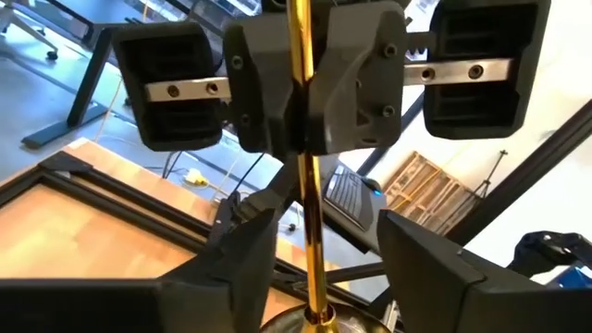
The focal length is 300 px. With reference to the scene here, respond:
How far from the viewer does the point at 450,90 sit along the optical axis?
0.147m

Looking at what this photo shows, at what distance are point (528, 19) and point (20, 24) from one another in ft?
10.822

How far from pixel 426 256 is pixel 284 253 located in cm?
69.9

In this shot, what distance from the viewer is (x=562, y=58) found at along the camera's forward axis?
270.5 centimetres

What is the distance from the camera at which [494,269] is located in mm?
63

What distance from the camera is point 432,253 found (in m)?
0.071

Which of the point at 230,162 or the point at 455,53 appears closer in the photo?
the point at 455,53

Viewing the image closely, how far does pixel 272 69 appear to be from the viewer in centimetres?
11.4

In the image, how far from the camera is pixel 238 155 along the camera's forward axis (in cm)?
301.2

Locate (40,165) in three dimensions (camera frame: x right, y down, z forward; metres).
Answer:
(-0.449, -0.007, 0.514)

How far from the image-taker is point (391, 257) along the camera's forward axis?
0.093m

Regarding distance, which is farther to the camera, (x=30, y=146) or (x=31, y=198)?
(x=30, y=146)

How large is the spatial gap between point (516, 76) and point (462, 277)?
0.121 m

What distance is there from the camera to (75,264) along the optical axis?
1.437ft

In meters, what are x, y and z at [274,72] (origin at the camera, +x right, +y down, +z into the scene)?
(-0.009, -0.037, 0.113)

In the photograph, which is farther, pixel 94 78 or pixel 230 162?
pixel 230 162

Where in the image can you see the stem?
[314,241]

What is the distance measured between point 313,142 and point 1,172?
76.57 inches
